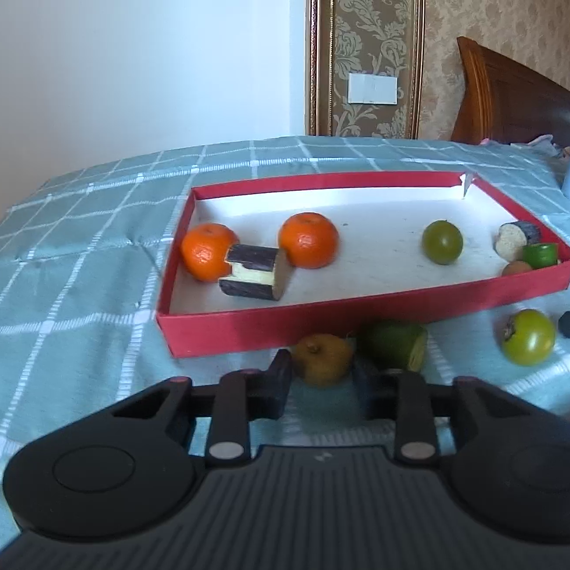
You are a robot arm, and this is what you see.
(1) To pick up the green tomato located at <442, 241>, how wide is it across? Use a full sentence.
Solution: From the image, the width of the green tomato located at <442, 241> is estimated at 1.4 in.
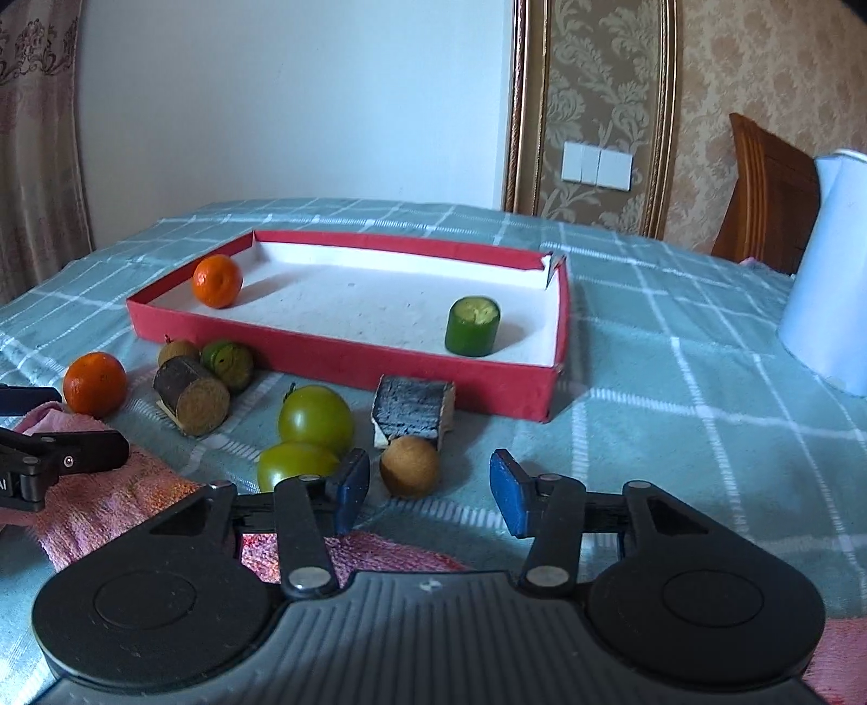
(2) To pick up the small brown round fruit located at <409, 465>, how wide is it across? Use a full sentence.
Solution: From the image, the width of the small brown round fruit located at <409, 465> is estimated at 0.9 in.
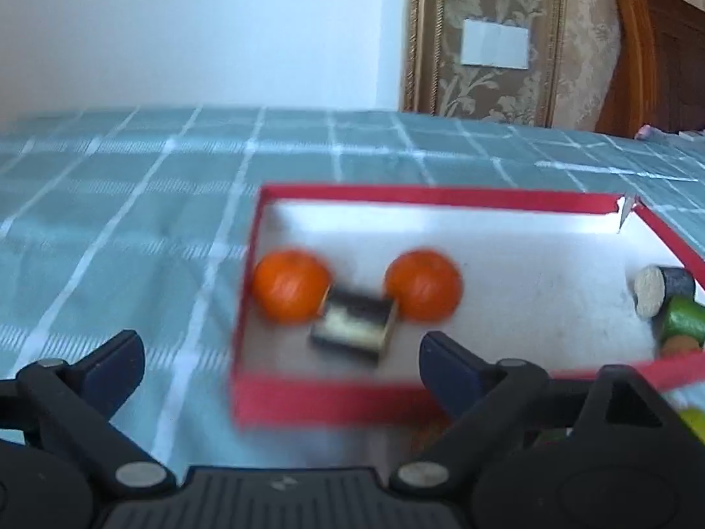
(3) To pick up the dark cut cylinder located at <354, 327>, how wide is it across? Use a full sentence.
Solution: From the image, the width of the dark cut cylinder located at <354, 327> is estimated at 1.3 in.
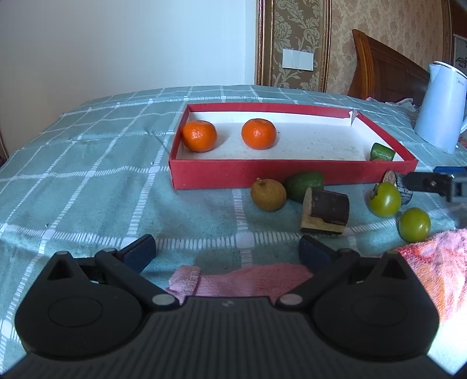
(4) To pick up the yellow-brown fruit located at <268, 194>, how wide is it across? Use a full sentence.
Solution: From the image, the width of the yellow-brown fruit located at <268, 194> is estimated at 1.2 in.
